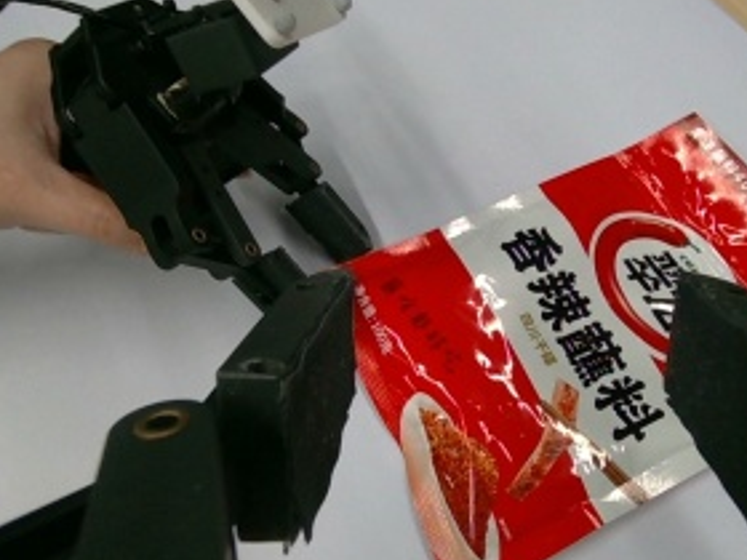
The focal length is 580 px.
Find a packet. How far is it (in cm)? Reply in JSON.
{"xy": [513, 305], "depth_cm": 26.6}
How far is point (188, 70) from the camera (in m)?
0.195
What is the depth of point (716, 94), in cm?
34.0
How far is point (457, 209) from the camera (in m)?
0.306
